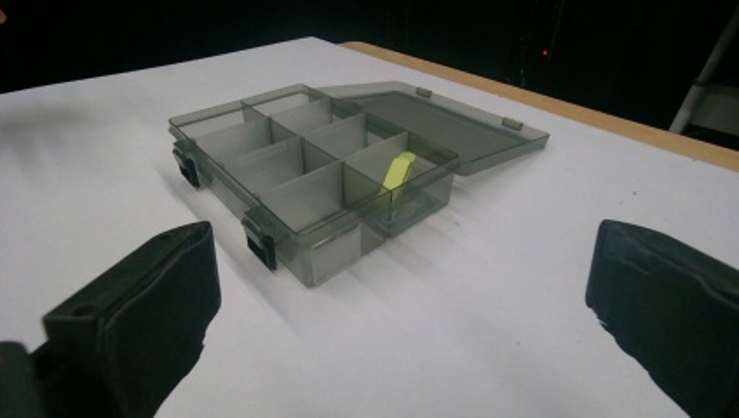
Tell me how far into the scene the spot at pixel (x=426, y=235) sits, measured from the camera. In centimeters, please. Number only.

25.6

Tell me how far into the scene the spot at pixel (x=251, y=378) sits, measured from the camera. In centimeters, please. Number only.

17.5

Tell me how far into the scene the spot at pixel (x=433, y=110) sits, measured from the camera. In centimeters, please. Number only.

40.9

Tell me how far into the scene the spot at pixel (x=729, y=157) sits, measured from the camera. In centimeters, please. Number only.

35.6

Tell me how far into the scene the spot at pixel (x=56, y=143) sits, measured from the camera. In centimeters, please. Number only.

35.9

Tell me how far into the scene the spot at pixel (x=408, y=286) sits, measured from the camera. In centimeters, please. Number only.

22.0

